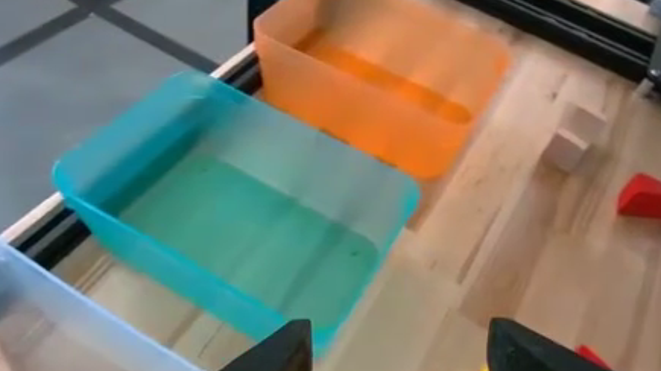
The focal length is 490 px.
**Should someone push the tan cube located at (570, 140) leftward, as the camera sees it, to bring it within the gripper's reach?
1. yes 2. no**
1

**If you ran np.flipud on the photo, which side would the tan cube located at (570, 140) appear on, right or left?
1. left 2. right**
2

